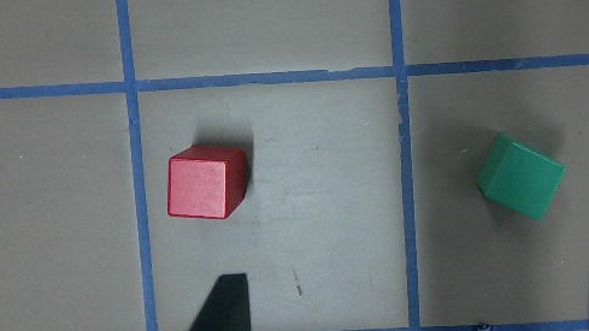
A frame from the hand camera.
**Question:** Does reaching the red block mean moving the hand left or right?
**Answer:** left

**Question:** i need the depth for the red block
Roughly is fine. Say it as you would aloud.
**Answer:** forty-five centimetres

